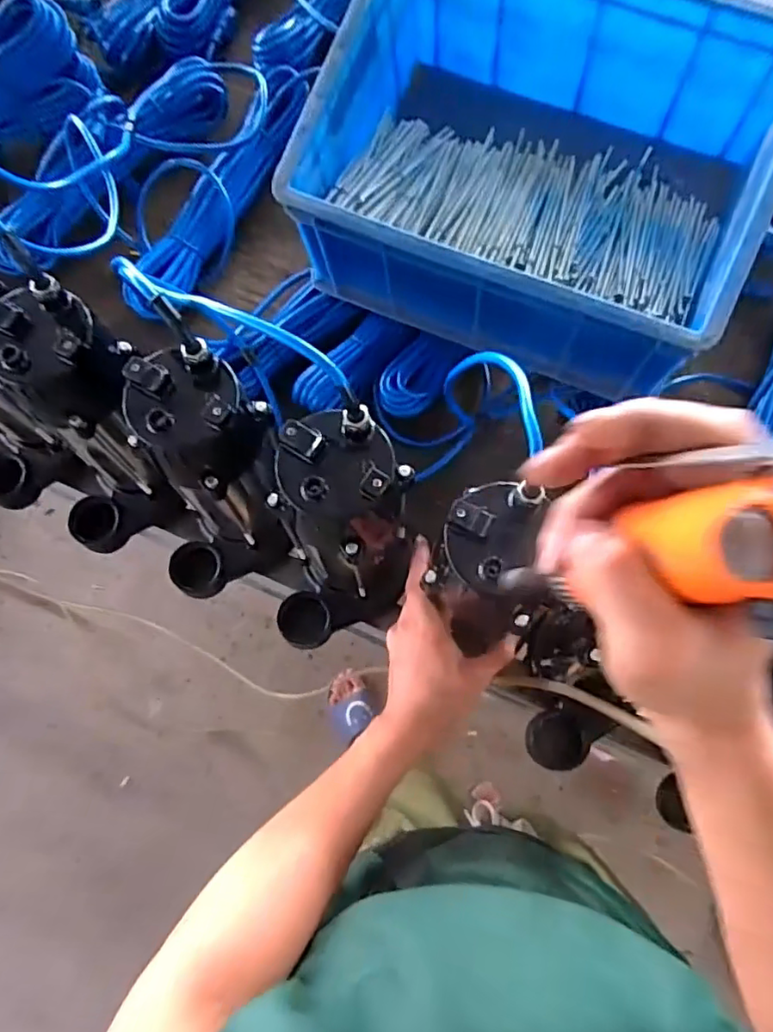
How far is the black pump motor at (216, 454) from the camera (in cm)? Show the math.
Edge pixels: (170, 347), (237, 580)
Physical size ≈ 21.3 cm
Size in the image = √((237 − 170)² + (580 − 347)²) = 242 px
Focal length ≈ 600 px
Distance = focal length × physical size ÷ size in the image = 600 × 21.3 ÷ 242 = 52.8 cm
